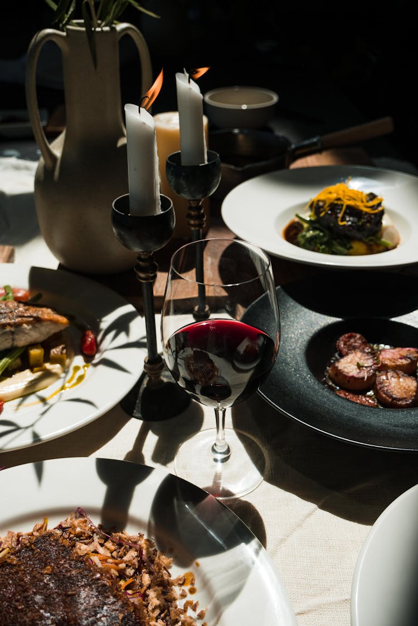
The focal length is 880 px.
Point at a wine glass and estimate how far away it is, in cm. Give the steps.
Pixel: (219, 353)
Edges: (219, 238), (221, 497)
Span in pixels = √((221 - 219)² + (497 - 238)²) = 259 px
True span ≈ 21.3 cm
Depth = focal length · true span / span in pixels = 880 · 21.3 / 259 = 72.4 cm
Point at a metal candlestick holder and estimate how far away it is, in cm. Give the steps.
Pixel: (147, 242)
Edges: (126, 193), (159, 419)
Span in pixels = √((159 - 126)² + (419 - 193)²) = 228 px
True span ≈ 20.8 cm
Depth = focal length · true span / span in pixels = 880 · 20.8 / 228 = 80.3 cm
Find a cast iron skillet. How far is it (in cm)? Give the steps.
Pixel: (278, 148)
Edges: (221, 159), (393, 127)
Span in pixels = √((393 - 221)² + (159 - 127)²) = 175 px
True span ≈ 24.0 cm
Depth = focal length · true span / span in pixels = 880 · 24.0 / 175 = 120.7 cm
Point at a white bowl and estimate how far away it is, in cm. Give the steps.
Pixel: (240, 106)
Edges: (205, 107), (275, 105)
Span in pixels = √((275 - 205)² + (107 - 105)²) = 70 px
True span ≈ 10.5 cm
Depth = focal length · true span / span in pixels = 880 · 10.5 / 70 = 132.0 cm
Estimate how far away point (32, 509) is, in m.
0.710
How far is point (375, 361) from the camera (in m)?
0.832
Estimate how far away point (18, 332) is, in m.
0.870
